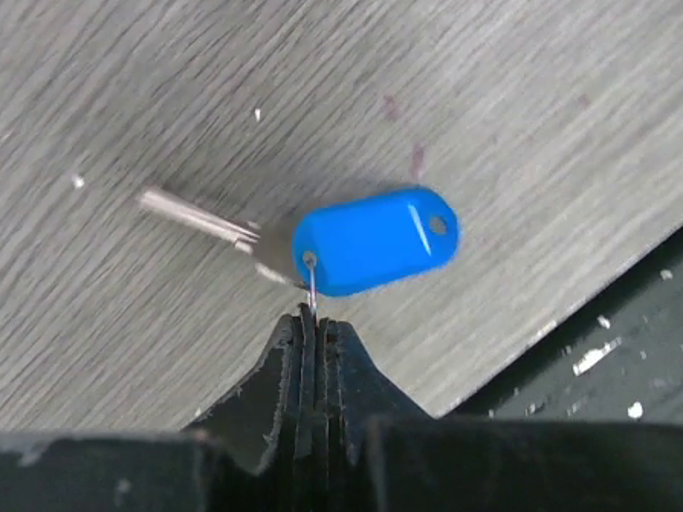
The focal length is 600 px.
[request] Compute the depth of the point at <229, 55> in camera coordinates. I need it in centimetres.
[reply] 14.4 centimetres
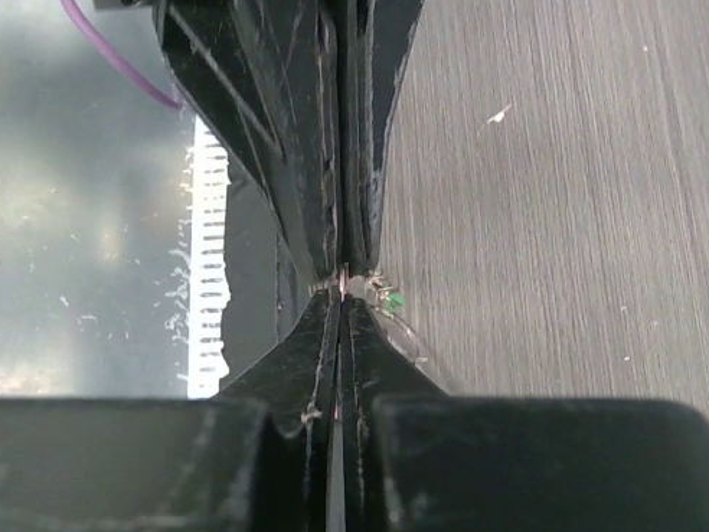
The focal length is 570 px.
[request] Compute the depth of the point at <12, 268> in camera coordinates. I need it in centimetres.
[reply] 44.3 centimetres
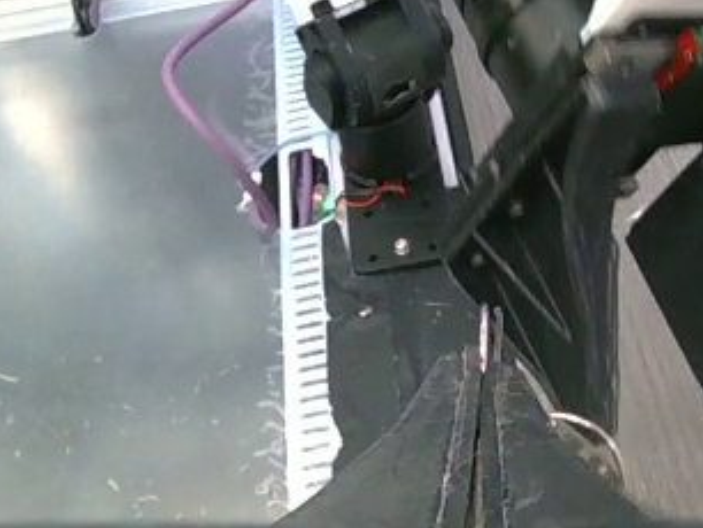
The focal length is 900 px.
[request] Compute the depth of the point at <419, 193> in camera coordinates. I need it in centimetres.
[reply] 62.1 centimetres
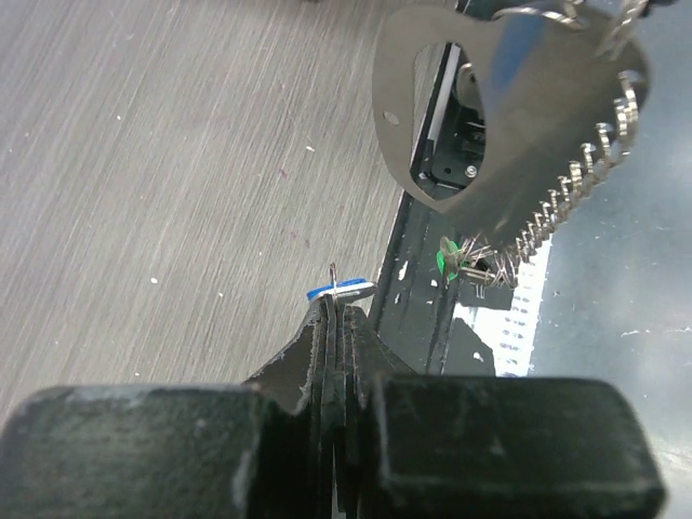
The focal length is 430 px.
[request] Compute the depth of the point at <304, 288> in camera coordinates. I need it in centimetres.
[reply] 36.8 centimetres
